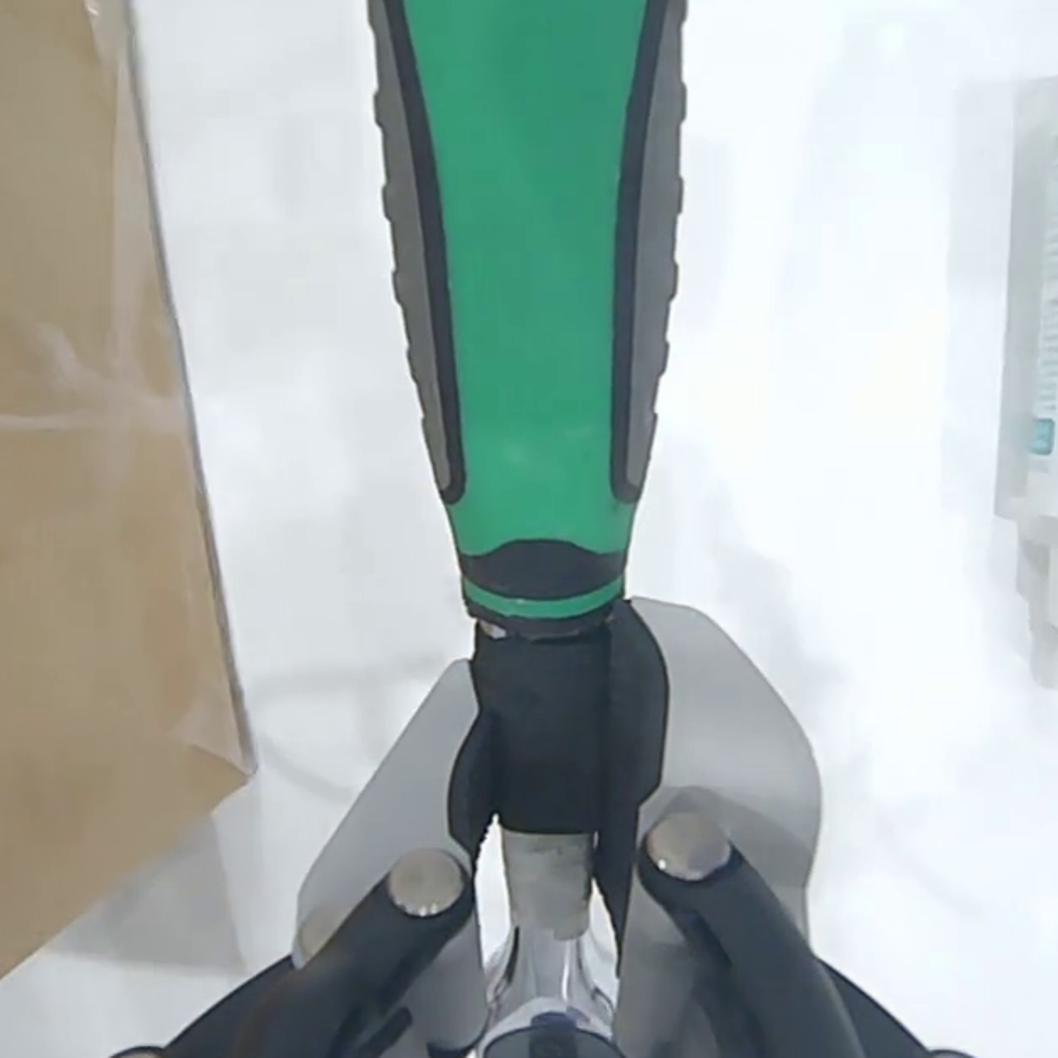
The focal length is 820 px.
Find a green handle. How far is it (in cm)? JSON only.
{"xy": [528, 37], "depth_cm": 6.2}
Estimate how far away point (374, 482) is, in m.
0.232
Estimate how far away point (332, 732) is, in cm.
26.0
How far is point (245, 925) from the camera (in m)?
0.291
